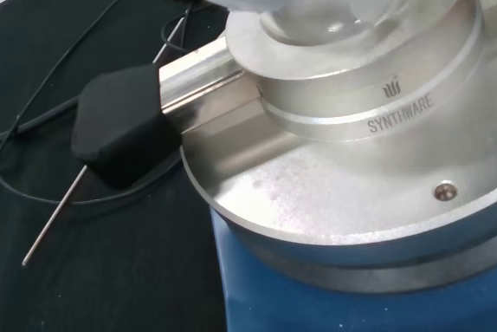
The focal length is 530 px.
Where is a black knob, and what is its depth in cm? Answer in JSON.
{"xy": [118, 124], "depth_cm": 16.6}
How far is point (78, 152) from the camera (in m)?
0.164
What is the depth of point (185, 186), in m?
0.305
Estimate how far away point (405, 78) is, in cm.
14.3
